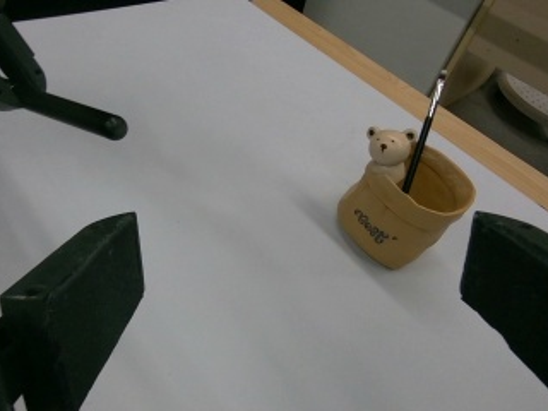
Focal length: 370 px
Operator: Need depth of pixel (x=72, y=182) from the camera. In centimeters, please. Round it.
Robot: 31 cm
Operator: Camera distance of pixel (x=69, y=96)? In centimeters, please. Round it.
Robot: 37 cm
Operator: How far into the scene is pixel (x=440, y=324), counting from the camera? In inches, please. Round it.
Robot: 11 in
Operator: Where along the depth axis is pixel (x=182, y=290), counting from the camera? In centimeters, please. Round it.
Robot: 26 cm
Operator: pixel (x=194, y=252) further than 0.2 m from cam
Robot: yes
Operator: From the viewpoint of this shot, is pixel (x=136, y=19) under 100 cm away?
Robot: yes
